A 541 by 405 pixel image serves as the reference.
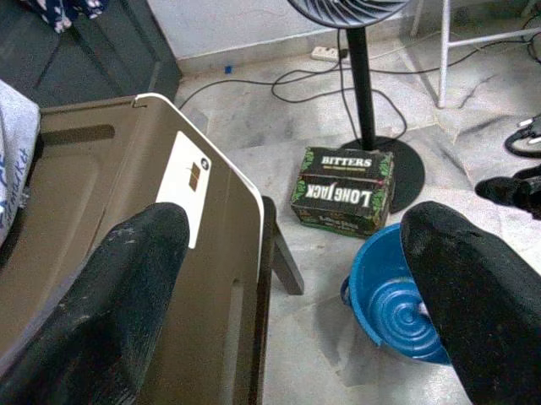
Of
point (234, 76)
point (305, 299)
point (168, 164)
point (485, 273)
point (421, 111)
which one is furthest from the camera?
point (234, 76)

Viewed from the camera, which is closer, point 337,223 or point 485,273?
point 485,273

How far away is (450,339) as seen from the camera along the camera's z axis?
3.02 inches

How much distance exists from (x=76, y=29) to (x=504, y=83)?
123.5cm

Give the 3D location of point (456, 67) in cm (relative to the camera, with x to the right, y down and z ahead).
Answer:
(61.4, -45.3, 114.1)

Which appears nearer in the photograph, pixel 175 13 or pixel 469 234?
pixel 469 234

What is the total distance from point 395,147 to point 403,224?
0.968 meters

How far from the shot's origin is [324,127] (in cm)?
112.8

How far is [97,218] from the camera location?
0.243m

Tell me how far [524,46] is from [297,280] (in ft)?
3.561

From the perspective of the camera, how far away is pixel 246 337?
342 mm

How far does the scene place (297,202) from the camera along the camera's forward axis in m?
0.873

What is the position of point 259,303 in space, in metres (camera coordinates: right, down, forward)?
(-0.016, 0.137, 0.467)

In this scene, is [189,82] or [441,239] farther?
[189,82]

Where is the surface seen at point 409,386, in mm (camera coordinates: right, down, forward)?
(297, 397, 741)

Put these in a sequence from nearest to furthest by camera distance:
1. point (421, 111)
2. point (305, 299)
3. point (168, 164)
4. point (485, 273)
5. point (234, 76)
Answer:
point (485, 273), point (168, 164), point (305, 299), point (421, 111), point (234, 76)

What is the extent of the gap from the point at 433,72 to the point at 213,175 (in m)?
1.080

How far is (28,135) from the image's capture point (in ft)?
0.964

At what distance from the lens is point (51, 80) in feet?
2.511

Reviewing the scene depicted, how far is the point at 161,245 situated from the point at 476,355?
0.232ft

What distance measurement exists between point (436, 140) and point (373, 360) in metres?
0.648

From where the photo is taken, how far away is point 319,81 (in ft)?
4.056

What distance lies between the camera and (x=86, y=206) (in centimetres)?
25.9
